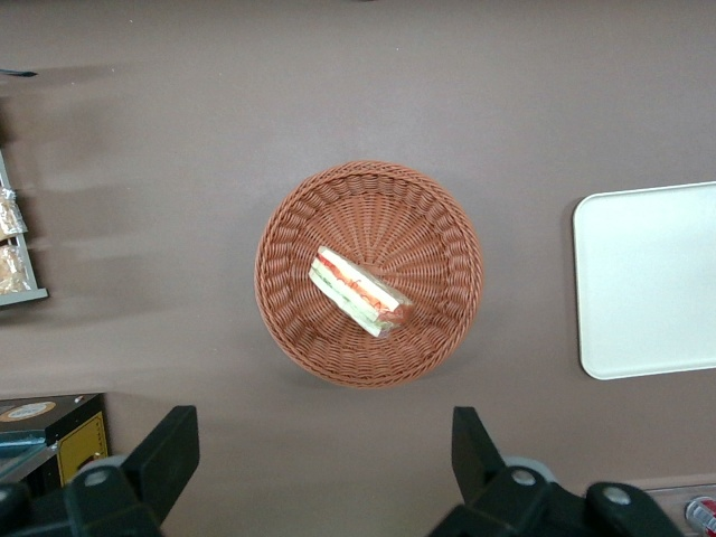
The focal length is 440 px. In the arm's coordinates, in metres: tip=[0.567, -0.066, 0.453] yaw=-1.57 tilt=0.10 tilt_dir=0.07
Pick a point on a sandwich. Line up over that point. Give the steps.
Sandwich: at (358, 293)
Where the gripper would land: (351, 298)
Error right in the image ≈ 0.008 m
Error up in the image ≈ 0.005 m
Image right, in the arm's axes = (cos(yaw), sin(yaw)) = (cos(-1.57), sin(-1.57)) = (0.001, -1.000)
Image up, in the arm's axes = (-sin(yaw), cos(yaw)) = (1.000, 0.001)
Move = error right × image right + error up × image up = 0.008 × (0.001, -1.000) + 0.005 × (1.000, 0.001) = (0.005, -0.008) m
New position = tip + move = (0.567, -0.066) + (0.005, -0.008) = (0.572, -0.074) m
Length of the move = √(0.005² + (-0.008)²) = 0.009 m
Lined up already (within 0.02 m)? 0.009 < 0.02, so yes
